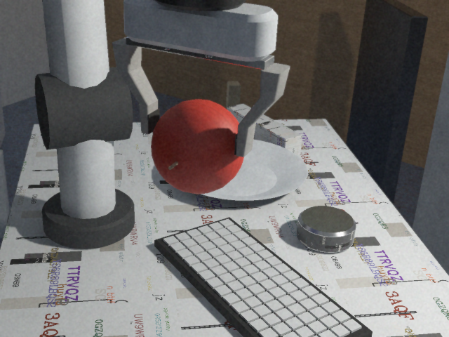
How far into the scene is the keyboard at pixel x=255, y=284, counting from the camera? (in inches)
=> 32.3 in
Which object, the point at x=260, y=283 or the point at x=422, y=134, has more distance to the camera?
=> the point at x=422, y=134
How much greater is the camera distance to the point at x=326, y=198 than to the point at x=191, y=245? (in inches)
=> 6.9 in
